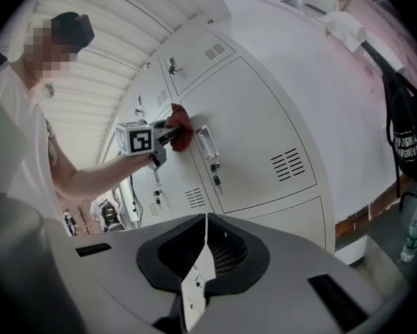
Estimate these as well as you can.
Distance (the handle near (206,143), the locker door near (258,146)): 6 in
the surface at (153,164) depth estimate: 12 in
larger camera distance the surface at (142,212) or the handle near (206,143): The surface at (142,212)
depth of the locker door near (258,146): 10 in
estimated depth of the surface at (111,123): 65 in
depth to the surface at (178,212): 15 in
